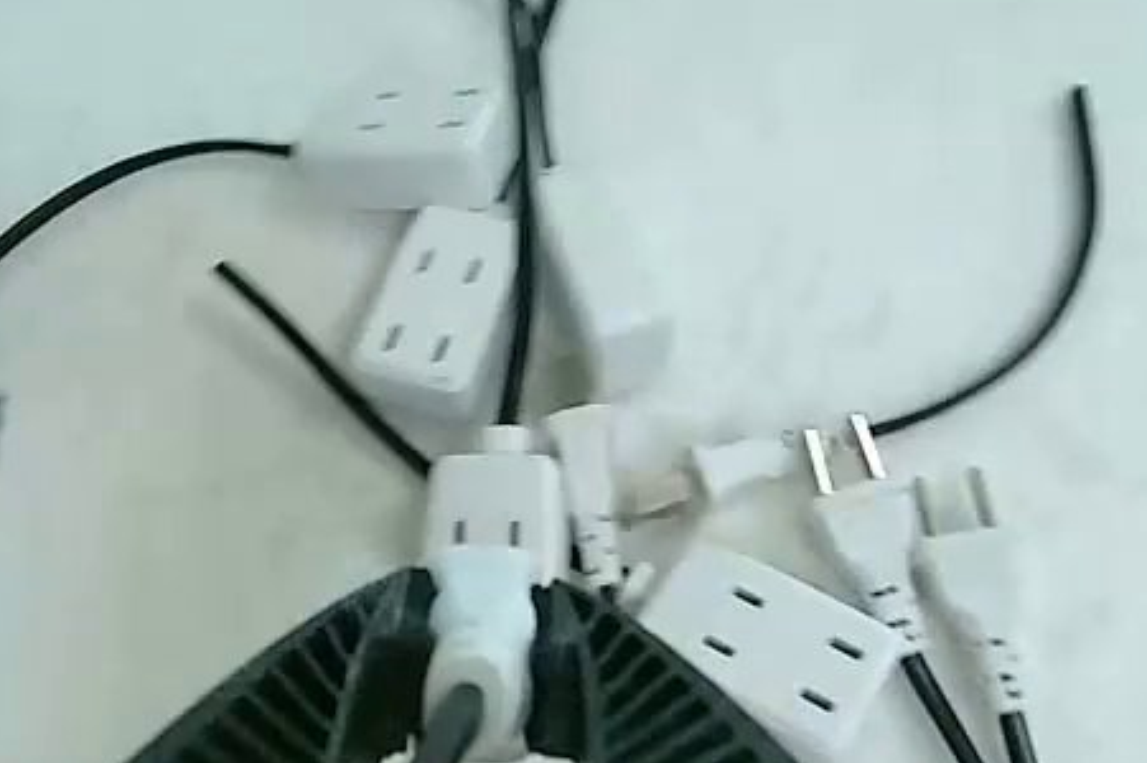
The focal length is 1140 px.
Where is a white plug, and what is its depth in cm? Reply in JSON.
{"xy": [476, 654], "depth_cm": 11.8}
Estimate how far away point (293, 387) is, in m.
0.282
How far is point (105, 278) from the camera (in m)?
0.298
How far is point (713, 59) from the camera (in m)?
0.309
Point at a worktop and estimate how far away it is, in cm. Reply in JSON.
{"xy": [3, 13], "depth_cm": 33.3}
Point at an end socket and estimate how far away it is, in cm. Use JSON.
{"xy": [487, 499], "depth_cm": 24.5}
